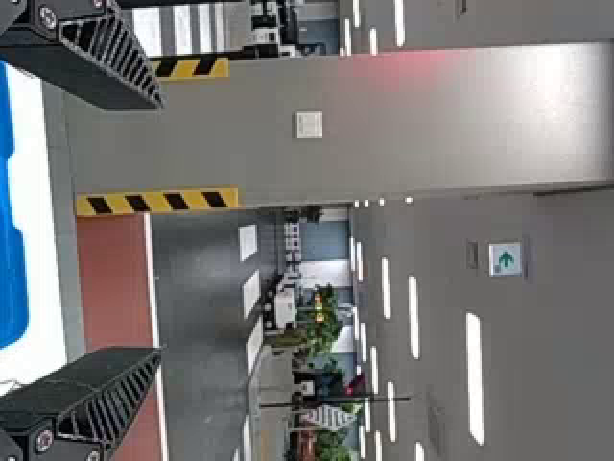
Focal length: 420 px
Input: Does the spot at pixel column 509, row 277 or the spot at pixel column 400, row 294 sit farther from the camera?
(A) the spot at pixel column 509, row 277 (B) the spot at pixel column 400, row 294
Output: (B)
Input: I want to know how far the spot at pixel column 549, row 143 is from the spot at pixel column 400, row 294.
(A) 3.5 m (B) 5.6 m (C) 9.0 m
Output: (B)
Input: What is the distance between the camera and the spot at pixel column 330, row 150?
(A) 0.9 m (B) 2.0 m
Output: (B)
Input: How far into the scene is the spot at pixel column 133, row 262, counting from the camera?
(A) 2.8 m (B) 1.4 m
Output: (A)
Input: the depth at the spot at pixel column 549, row 143?
(A) 0.3 m (B) 2.0 m (C) 0.6 m (D) 1.1 m
Output: (B)
